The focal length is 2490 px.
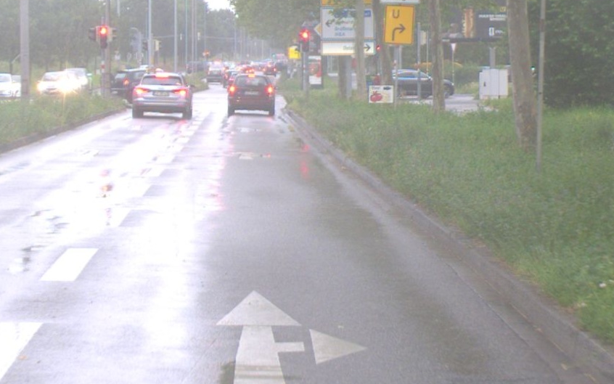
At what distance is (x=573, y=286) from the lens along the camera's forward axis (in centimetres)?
1489

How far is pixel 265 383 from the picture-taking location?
12.0 metres

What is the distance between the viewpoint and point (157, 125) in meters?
78.3

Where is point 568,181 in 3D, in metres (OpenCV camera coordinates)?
(2.25, -0.09, 21.45)

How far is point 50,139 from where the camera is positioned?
163 ft

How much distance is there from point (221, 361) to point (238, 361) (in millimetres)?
121

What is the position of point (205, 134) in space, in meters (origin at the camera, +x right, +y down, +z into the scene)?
(-3.23, -1.80, 78.51)

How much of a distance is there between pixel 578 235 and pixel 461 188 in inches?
237

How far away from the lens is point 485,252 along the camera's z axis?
62.9 ft

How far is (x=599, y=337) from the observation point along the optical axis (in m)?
13.1

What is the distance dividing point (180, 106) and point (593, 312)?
64783 mm

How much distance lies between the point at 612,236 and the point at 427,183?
32.1 ft

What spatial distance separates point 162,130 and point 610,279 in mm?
64619

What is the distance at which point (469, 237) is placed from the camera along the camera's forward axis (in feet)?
68.9

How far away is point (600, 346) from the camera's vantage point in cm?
1292

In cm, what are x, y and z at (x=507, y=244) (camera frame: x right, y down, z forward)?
(152, 40, 1892)

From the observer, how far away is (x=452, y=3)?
4844 centimetres
